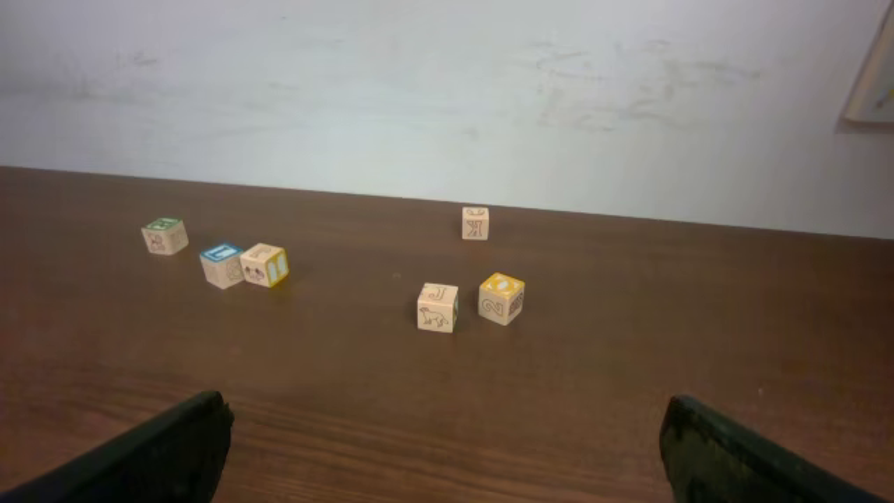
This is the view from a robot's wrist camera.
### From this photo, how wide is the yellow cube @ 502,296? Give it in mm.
Approximately 41 mm.

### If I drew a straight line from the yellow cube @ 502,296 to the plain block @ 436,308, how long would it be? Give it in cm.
Approximately 5.8 cm.

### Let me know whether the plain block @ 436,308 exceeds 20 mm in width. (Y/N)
Y.

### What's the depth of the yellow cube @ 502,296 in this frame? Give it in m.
Approximately 0.389 m.

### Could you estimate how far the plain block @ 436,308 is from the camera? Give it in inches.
Approximately 14.9 in.

